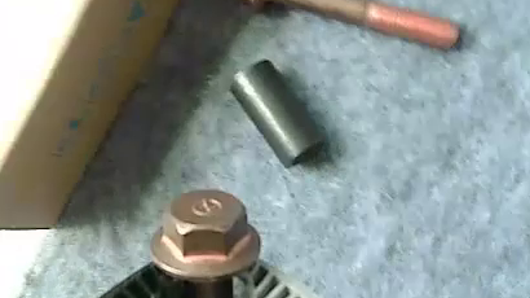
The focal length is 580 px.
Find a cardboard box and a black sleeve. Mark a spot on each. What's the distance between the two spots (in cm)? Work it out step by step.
Cardboard box: at (106, 66), depth: about 20.7 cm
Black sleeve: at (278, 112), depth: about 19.9 cm
Offset across the image: about 6.3 cm
Depth offset = 20.7 - 19.9 = 0.8 cm
Distance = sqrt(offset across the image^2 + depth offset^2) = sqrt(6.3^2 + 0.8^2) = 6.4 cm
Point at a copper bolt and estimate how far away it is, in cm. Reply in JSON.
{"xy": [206, 240], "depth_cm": 11.0}
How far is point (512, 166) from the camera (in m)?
0.190
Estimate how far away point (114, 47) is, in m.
0.205
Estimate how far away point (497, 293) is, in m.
0.189
